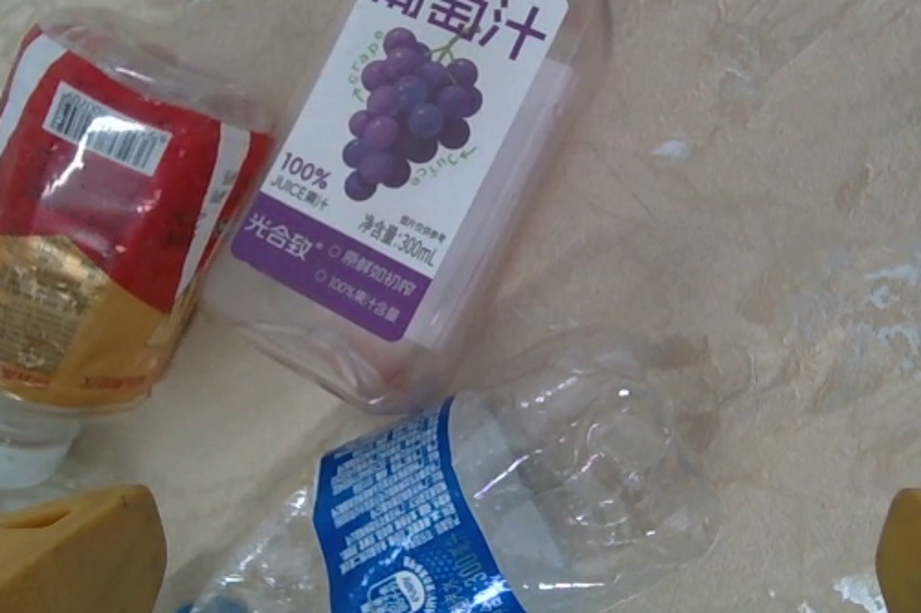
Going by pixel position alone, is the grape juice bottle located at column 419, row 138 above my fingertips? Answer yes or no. Yes.
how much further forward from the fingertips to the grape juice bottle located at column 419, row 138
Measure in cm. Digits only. 10.2
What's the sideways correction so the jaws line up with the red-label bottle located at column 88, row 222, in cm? left 10.2
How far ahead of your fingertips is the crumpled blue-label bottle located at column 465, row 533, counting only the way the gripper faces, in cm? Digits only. 4.2
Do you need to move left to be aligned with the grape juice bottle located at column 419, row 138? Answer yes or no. Yes.
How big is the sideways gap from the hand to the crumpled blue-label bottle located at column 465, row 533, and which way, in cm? left 1.2
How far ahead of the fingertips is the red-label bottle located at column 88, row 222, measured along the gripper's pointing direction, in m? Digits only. 0.086
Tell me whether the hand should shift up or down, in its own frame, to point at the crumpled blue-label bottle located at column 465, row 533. down
